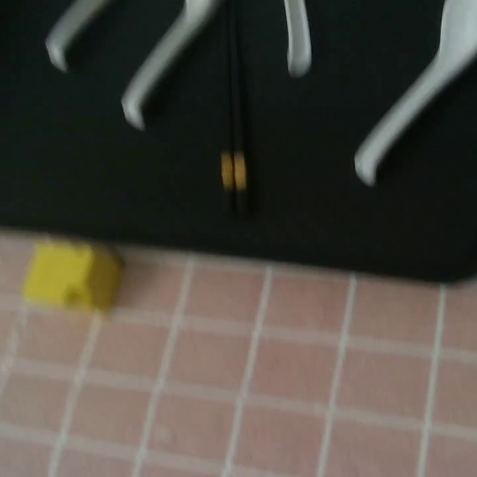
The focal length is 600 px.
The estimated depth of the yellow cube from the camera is 34.6 cm.
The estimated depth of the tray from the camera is 41.2 cm.
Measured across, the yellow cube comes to 5.3 cm.
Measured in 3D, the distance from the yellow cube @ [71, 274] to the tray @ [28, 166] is 11.1 cm.
